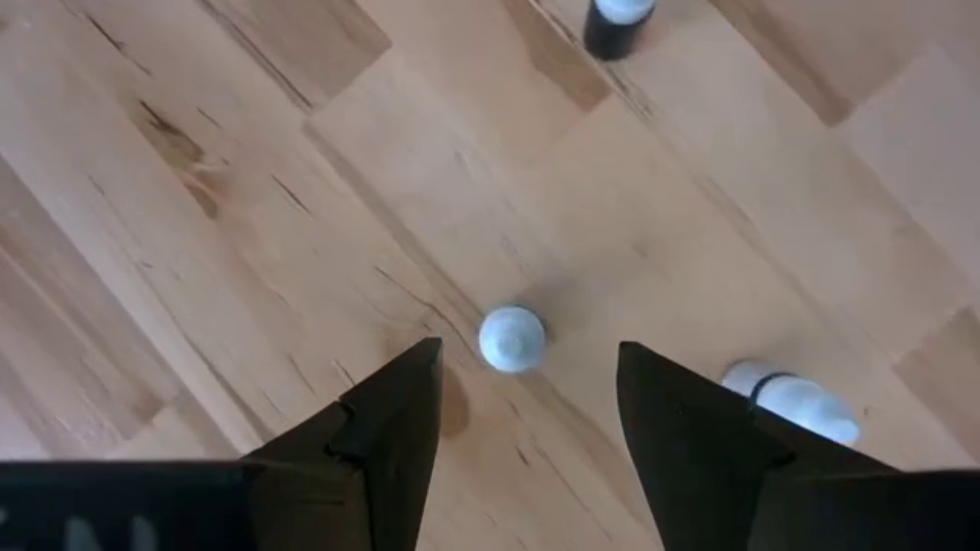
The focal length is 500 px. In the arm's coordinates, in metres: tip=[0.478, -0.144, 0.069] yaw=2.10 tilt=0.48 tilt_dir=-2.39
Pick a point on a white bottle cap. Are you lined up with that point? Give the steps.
White bottle cap: at (513, 337)
Where the gripper would land: (541, 362)
Offset right in the image: about -0.007 m
Offset up in the image: about 0.006 m
Image right, in the arm's axes = (cos(yaw), sin(yaw)) = (cos(2.10), sin(2.10)) = (-0.505, 0.863)
Image up, in the arm's axes = (-sin(yaw), cos(yaw)) = (-0.863, -0.505)
Move = offset right * image right + offset up * image up = -0.007 * (-0.505, 0.863) + 0.006 * (-0.863, -0.505) = (-0.002, -0.009) m
New position = tip + move = (0.478, -0.144) + (-0.002, -0.009) = (0.476, -0.153) m
Distance to move = sqrt((-0.002)^2 + (-0.009)^2) = 0.009 m
Lined up (within 0.02 m)? 0.009 < 0.02, so yes
